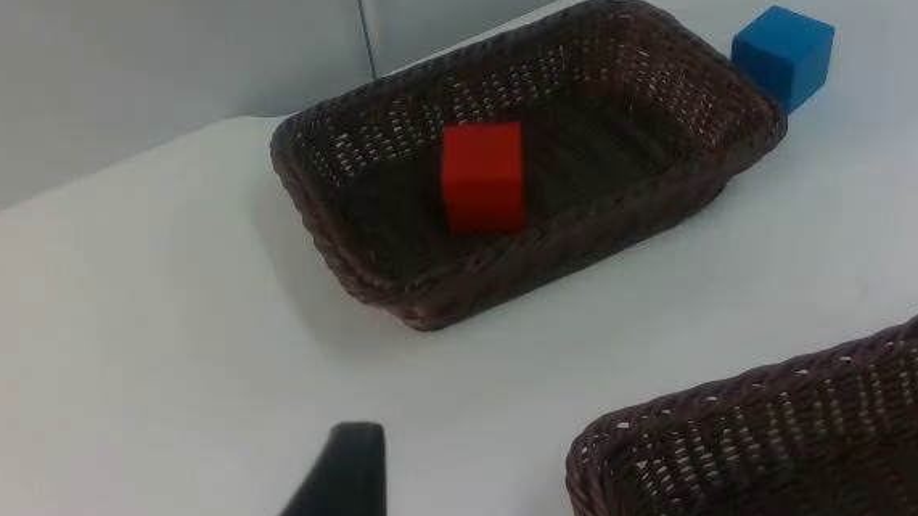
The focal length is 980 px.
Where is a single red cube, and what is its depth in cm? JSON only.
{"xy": [484, 177], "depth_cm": 59.8}
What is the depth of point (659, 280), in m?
0.610
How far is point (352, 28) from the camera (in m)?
0.798
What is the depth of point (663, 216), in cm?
61.0
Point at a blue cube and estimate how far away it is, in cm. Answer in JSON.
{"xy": [786, 55], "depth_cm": 67.3}
